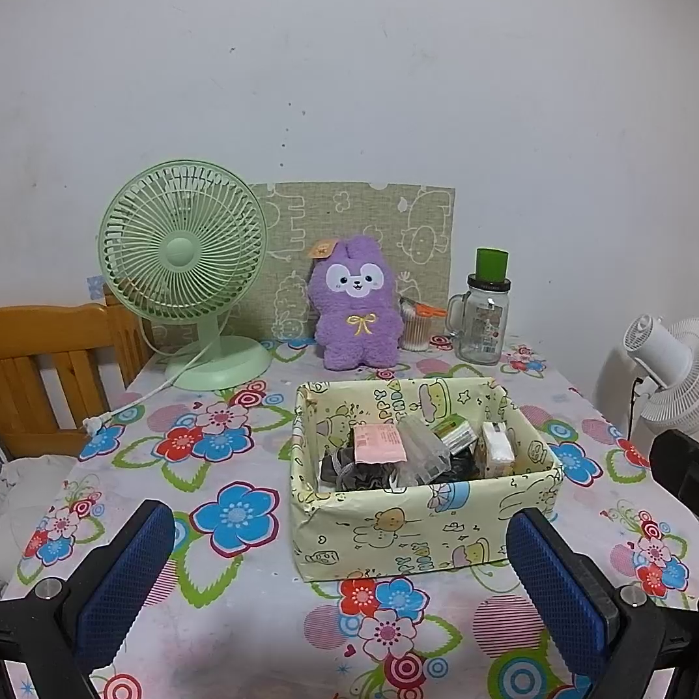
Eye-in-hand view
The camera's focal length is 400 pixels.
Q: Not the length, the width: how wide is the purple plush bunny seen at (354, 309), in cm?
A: 12.9 centimeters
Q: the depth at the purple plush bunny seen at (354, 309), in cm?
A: 60.0 centimeters
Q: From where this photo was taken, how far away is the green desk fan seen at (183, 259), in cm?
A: 43.4 centimeters
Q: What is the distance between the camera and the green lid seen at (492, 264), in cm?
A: 57.2 centimeters
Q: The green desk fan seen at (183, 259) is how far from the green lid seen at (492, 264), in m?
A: 0.448 meters
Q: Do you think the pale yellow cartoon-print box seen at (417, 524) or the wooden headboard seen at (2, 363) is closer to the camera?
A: the pale yellow cartoon-print box
